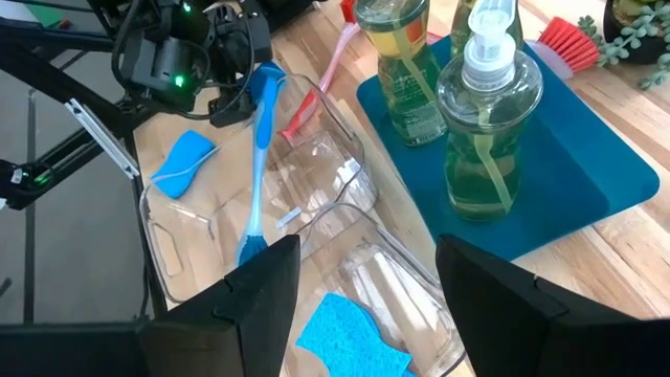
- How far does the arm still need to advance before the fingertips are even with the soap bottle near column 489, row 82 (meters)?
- Roughly 0.104 meters ahead of the tips.
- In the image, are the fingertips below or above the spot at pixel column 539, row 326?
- The fingertips appear above the spot at pixel column 539, row 326 in the image.
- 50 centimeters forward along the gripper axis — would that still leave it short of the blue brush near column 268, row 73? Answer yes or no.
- No
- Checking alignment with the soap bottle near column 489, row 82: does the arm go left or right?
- My answer: right.
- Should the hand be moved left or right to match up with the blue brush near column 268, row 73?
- I'm going with left.
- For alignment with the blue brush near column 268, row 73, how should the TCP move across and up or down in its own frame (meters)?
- Move the gripper 0.095 meters left and 0.042 meters up.
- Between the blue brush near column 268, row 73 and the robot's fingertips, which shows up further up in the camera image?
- The blue brush near column 268, row 73 is further up in the camera image.
